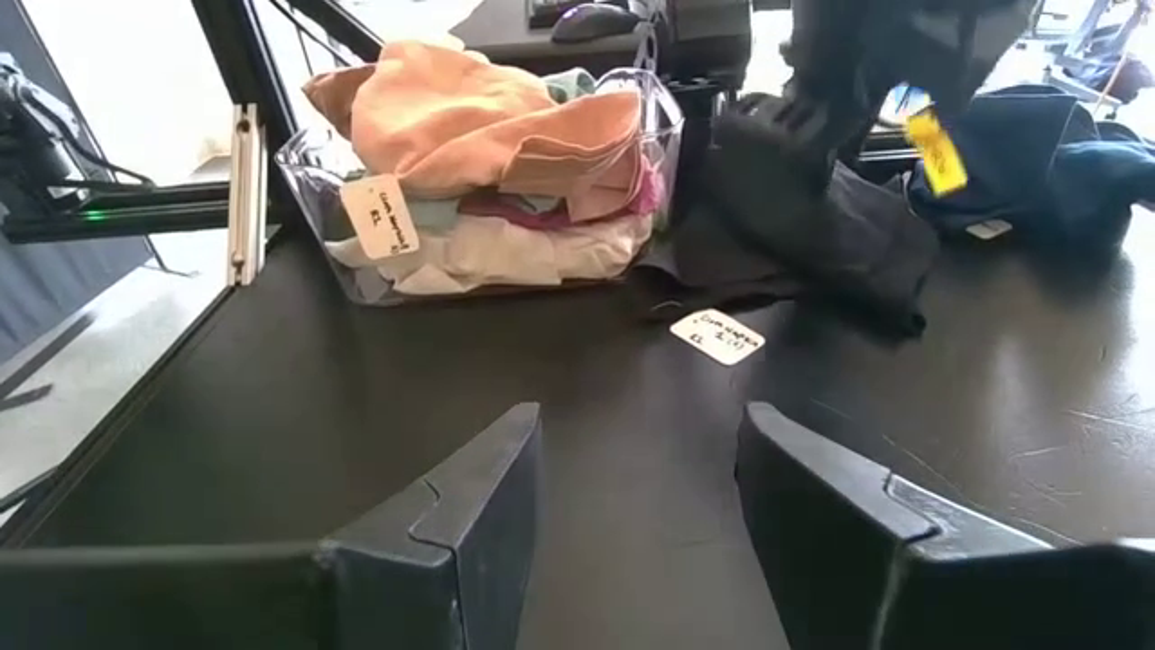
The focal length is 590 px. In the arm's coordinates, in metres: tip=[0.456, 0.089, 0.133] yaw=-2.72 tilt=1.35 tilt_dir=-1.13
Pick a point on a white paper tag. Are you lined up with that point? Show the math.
White paper tag: pixel (717, 334)
Going straight down, the gripper lands: below the picture
Error right in the picture ~ 0.058 m
Error up in the picture ~ 0.214 m
Picture right, in the arm's axes = (cos(yaw), sin(yaw)) = (cos(-2.72), sin(-2.72)) = (-0.912, -0.409)
Picture up, in the arm's axes = (-sin(yaw), cos(yaw)) = (0.409, -0.912)
Move = error right * picture right + error up * picture up = 0.058 * (-0.912, -0.409) + 0.214 * (0.409, -0.912) = (0.035, -0.219) m
New position = tip + move = (0.456, 0.089) + (0.035, -0.219) = (0.491, -0.130) m
Distance to move = sqrt(0.035**2 + (-0.219)**2) = 0.222 m
Lined up (within 0.02 m)? 0.222 >= 0.02, so no
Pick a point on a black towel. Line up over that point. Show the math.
Black towel: pixel (814, 235)
Going straight down, the gripper lands: below the picture
Error right in the picture ~ 0.134 m
Error up in the picture ~ 0.282 m
Picture right, in the arm's axes = (cos(yaw), sin(yaw)) = (cos(-2.72), sin(-2.72)) = (-0.912, -0.409)
Picture up, in the arm's axes = (-sin(yaw), cos(yaw)) = (0.409, -0.912)
Move = error right * picture right + error up * picture up = 0.134 * (-0.912, -0.409) + 0.282 * (0.409, -0.912) = (-0.007, -0.312) m
New position = tip + move = (0.456, 0.089) + (-0.007, -0.312) = (0.449, -0.223) m
Distance to move = sqrt((-0.007)**2 + (-0.312)**2) = 0.312 m
Lined up to begin with (within 0.02 m)? 0.312 >= 0.02, so no
